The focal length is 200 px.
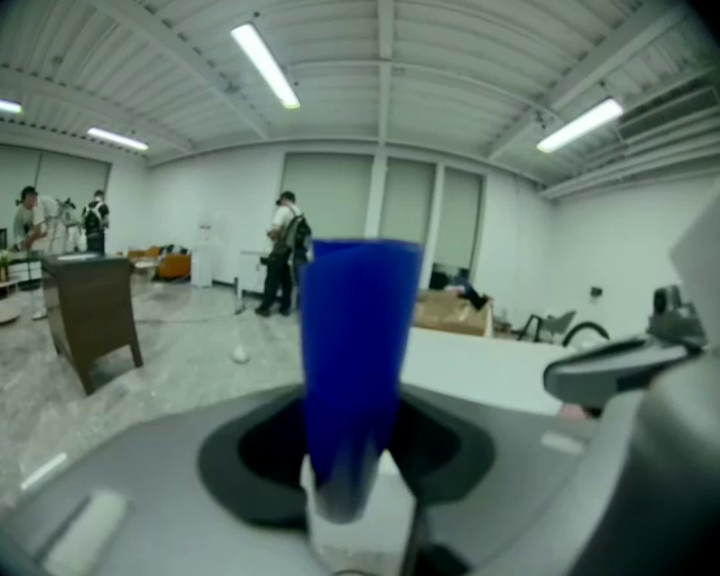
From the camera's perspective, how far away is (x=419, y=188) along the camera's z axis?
290.9cm

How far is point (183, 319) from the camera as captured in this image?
5.222 ft

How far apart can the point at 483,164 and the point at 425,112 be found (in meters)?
1.382

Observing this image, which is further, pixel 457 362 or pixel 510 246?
pixel 510 246

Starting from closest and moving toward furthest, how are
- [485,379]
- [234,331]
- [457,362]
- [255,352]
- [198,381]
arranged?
1. [485,379]
2. [457,362]
3. [198,381]
4. [255,352]
5. [234,331]

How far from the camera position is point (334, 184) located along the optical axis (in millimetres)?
2964

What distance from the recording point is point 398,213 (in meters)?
2.990

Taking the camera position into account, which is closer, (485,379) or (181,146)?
(485,379)

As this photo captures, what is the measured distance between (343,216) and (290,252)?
4.090 feet

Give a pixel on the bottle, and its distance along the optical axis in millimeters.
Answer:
(355, 359), 58 millimeters

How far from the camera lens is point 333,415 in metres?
0.062

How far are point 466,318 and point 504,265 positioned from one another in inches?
81.05

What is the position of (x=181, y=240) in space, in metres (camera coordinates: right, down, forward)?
(-3.591, -0.980, 3.035)

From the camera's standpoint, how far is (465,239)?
3001 mm

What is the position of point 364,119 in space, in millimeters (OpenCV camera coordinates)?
(111, -2443, 2334)

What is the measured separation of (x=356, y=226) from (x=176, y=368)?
112.92 inches

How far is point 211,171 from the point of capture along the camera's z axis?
9.313 ft

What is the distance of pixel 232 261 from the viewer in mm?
3085
